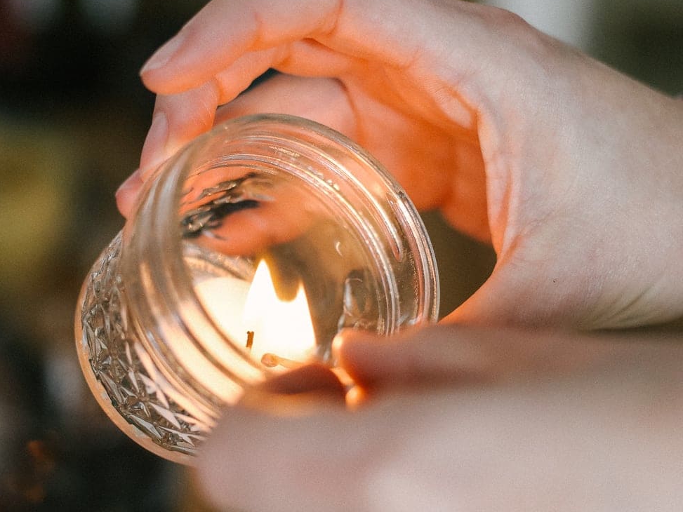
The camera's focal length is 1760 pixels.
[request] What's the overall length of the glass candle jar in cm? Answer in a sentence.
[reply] My estimate is 7.9cm.
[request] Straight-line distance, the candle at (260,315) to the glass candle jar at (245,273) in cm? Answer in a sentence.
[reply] They're about 2.1cm apart.
